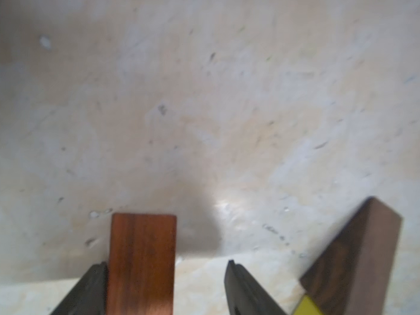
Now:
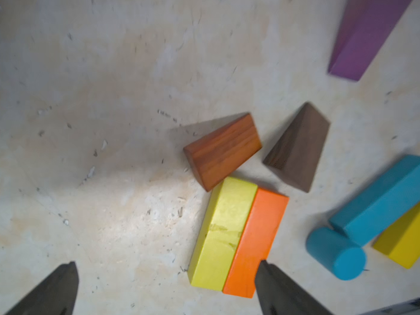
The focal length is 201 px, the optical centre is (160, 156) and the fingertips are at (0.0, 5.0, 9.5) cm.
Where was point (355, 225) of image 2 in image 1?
out of view
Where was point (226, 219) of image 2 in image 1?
out of view
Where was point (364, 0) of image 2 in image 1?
out of view
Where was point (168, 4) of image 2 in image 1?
[327, 80]
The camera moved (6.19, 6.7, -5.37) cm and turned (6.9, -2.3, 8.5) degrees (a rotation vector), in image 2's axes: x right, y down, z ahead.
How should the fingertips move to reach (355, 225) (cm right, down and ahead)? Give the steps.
In image 1: out of view, so can't triangulate
Depth by eye ≈ 16.9 cm
Right of the camera ≈ 16.4 cm
Down from the camera ≈ 5.4 cm
From the fingertips = (right, down, depth) − fingertips = (16.4, 5.4, 16.9) − (0.0, 5.0, 9.5) = (16.4, 0.4, 7.4) cm
Between the fingers? no
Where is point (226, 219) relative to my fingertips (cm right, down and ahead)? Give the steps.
In image 1: out of view, so can't triangulate
Depth by eye ≈ 15.3 cm
Right of the camera ≈ 4.9 cm
Down from the camera ≈ 4.5 cm
From the fingertips = (right, down, depth) − fingertips = (4.9, 4.5, 15.3) − (0.0, 5.0, 9.5) = (4.9, -0.5, 5.8) cm
Between the fingers? no
